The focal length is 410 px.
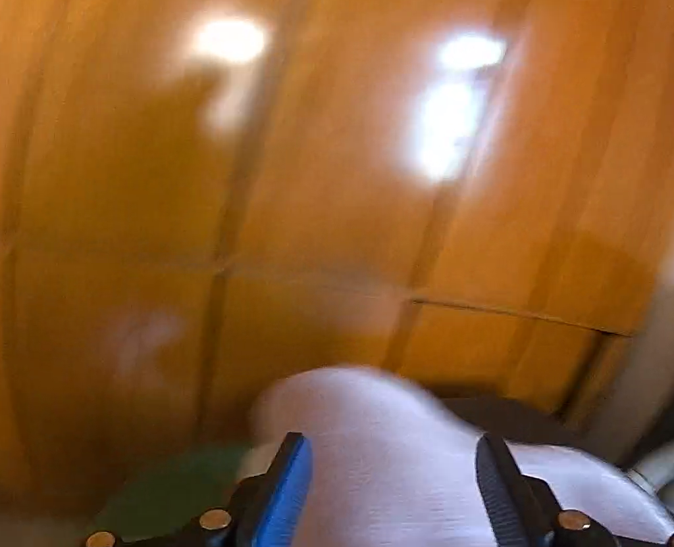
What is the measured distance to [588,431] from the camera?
1093mm

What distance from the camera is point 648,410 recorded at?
3.090 ft

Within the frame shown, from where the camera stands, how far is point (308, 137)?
530 millimetres

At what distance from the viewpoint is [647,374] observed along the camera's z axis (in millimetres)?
987

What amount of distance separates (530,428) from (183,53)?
90.7 centimetres

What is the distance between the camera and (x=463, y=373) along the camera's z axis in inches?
31.08

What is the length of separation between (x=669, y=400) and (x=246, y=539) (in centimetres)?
128.7

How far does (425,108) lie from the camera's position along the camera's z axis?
22.48 inches

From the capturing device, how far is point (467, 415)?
0.73 metres

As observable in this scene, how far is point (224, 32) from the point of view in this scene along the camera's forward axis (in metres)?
0.44

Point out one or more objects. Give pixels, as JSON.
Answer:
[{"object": "pale pink knitted garment", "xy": [402, 532]}]

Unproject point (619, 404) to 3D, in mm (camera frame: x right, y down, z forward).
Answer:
(919, 407, 1038)

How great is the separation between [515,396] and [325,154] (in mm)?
727

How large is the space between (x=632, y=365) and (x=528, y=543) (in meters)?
1.37

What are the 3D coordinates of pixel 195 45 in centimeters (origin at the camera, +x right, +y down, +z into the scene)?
(-18.7, -29.2, 43.3)
